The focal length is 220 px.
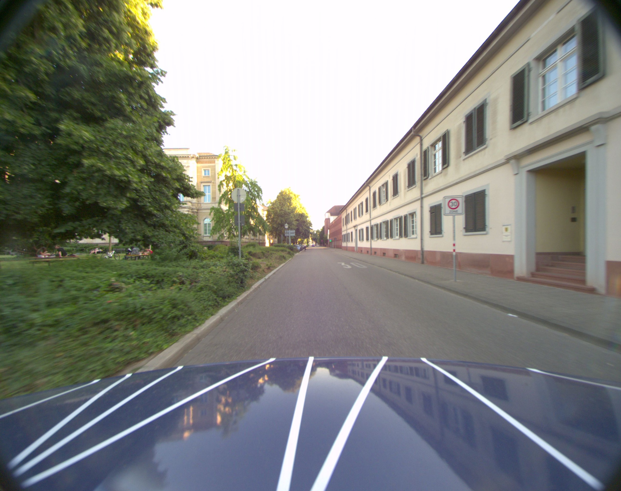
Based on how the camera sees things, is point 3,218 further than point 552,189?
No

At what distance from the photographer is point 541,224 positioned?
6.81m

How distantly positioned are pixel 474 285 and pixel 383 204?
14.3 metres

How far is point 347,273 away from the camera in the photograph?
38.2ft

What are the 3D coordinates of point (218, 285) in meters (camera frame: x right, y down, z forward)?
(-2.36, 0.94, 5.52)

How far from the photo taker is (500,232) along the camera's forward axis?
7734 millimetres

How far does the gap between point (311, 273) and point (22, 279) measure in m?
9.76

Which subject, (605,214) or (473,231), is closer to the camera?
(605,214)

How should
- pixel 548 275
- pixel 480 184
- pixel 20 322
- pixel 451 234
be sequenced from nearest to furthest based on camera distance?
1. pixel 20 322
2. pixel 548 275
3. pixel 480 184
4. pixel 451 234

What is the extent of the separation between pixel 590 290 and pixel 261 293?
874 cm

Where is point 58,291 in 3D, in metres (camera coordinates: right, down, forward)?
(-5.19, 0.90, 4.46)

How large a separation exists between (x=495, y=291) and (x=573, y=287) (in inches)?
64.9

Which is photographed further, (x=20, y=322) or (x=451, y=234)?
(x=451, y=234)

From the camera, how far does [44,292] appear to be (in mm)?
4291

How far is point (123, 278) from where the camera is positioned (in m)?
5.43

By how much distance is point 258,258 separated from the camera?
18.2 m

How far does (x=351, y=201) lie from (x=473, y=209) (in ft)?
87.5

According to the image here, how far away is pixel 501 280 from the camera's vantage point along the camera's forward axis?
7712mm

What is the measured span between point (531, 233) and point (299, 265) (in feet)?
42.0

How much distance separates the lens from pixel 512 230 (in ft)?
23.9

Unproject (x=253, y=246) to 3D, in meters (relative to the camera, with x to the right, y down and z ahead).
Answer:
(-6.46, -0.15, 24.20)

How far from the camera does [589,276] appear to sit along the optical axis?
17.3 feet

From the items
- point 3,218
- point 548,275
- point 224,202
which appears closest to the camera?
point 3,218
